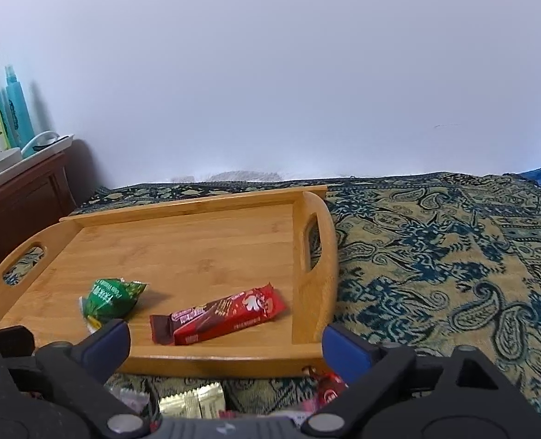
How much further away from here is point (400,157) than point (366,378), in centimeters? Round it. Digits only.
48
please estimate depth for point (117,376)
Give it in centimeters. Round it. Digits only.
21
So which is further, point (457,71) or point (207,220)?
point (457,71)
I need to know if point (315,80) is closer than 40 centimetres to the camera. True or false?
False
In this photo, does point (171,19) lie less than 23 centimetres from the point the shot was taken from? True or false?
False
